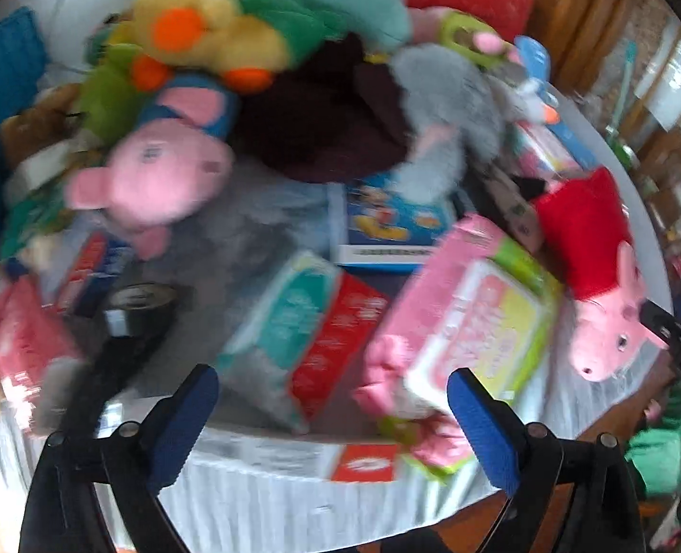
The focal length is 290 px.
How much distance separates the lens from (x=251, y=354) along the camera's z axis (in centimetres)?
17.2

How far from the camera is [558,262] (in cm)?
22.0

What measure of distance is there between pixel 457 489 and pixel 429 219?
0.209 metres

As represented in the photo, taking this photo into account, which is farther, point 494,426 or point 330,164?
point 330,164

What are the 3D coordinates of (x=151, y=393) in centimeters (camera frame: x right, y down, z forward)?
(-13.9, 8.5, 17.1)

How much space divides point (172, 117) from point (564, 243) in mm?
341

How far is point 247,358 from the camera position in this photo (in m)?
0.171

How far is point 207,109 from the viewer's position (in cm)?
19.0

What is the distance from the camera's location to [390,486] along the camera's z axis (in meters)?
0.161

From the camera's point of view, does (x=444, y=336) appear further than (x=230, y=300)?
No

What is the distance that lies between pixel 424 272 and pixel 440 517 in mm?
180

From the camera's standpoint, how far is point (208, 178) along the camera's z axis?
0.546 feet

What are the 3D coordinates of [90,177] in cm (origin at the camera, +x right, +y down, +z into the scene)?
(-17.8, -7.3, 14.5)

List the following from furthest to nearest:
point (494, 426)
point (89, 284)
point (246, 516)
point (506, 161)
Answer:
point (506, 161) → point (89, 284) → point (246, 516) → point (494, 426)

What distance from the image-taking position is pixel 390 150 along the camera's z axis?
8.91 inches

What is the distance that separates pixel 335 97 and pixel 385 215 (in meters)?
0.126

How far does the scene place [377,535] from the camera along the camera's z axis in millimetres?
144

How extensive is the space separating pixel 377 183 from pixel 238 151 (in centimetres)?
14.5

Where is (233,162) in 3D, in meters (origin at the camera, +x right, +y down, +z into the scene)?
(-0.104, -0.113, 0.260)

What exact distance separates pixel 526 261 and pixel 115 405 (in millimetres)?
284

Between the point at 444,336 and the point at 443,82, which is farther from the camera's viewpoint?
the point at 443,82

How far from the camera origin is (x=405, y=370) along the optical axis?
0.518ft

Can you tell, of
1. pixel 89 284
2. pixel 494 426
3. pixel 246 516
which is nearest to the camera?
pixel 494 426
